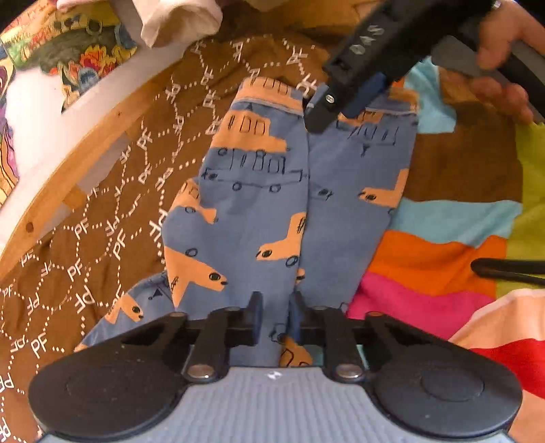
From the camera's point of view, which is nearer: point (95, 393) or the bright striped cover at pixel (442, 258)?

point (95, 393)

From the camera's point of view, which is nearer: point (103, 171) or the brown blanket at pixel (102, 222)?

the brown blanket at pixel (102, 222)

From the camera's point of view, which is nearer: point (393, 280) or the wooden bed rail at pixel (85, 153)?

point (393, 280)

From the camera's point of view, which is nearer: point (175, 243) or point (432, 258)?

point (432, 258)

